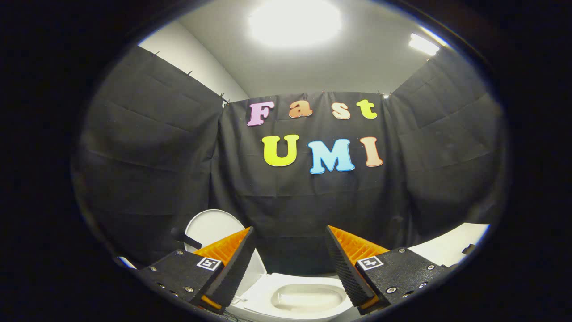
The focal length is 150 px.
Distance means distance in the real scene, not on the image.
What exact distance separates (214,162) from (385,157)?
1.540 m

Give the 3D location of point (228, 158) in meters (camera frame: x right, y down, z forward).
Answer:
(-0.552, -0.079, 1.196)

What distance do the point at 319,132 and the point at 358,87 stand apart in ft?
5.741

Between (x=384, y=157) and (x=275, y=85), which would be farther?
(x=275, y=85)

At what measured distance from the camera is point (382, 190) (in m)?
1.037

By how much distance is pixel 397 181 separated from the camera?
1.000m

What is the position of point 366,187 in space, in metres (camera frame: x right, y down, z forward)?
(0.600, 0.191, 1.057)

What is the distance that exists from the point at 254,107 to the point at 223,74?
4.100 feet

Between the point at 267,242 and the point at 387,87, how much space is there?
3085 mm

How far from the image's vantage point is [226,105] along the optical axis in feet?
4.567

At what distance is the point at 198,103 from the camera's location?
1.062 metres

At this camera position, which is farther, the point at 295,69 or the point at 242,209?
the point at 295,69

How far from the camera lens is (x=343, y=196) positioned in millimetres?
1064

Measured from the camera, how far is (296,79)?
2.055 m

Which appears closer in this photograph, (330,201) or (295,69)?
(330,201)

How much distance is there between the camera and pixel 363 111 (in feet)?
3.965

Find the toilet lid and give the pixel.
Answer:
(208, 226)

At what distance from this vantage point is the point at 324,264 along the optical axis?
3.147 ft
